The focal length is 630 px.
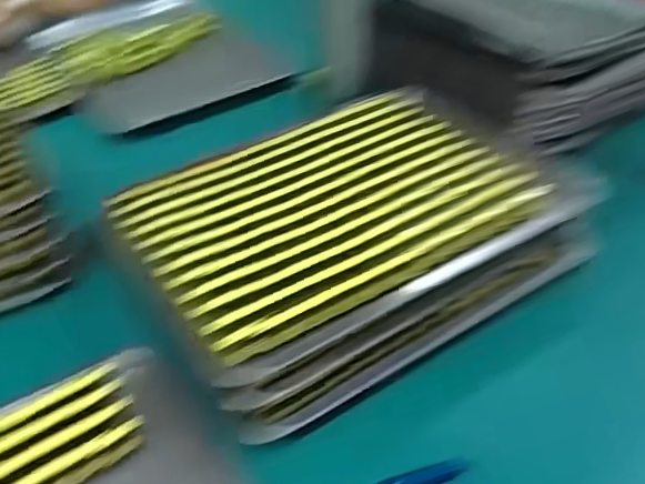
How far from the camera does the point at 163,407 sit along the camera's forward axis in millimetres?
469

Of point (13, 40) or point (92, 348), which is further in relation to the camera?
point (13, 40)

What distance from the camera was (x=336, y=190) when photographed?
1.952ft

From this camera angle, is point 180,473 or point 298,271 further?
point 298,271

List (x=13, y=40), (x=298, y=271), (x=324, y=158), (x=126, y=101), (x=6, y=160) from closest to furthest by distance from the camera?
(x=298, y=271) < (x=6, y=160) < (x=324, y=158) < (x=126, y=101) < (x=13, y=40)

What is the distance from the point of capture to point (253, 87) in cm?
87.4

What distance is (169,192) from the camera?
0.597 meters

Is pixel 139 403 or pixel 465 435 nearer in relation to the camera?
pixel 139 403

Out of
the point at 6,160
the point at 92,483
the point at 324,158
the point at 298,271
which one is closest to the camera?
the point at 92,483

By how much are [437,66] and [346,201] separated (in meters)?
0.233

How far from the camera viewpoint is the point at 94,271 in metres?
0.615

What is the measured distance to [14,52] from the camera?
3.277 feet

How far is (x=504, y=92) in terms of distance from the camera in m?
0.665

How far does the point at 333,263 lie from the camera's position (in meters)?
0.509

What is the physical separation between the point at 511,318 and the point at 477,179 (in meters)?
0.146

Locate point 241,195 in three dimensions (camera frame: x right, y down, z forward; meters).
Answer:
(-0.075, -0.043, 0.590)

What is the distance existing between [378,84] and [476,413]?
0.391 meters

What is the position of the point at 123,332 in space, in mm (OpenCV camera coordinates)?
(-193, 88, 616)

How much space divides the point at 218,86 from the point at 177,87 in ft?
0.194

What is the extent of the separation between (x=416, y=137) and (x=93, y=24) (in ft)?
2.073

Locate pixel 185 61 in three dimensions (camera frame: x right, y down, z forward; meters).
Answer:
(-0.196, -0.258, 0.909)

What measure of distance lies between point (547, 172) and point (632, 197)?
0.761ft

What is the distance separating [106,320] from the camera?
61.5cm
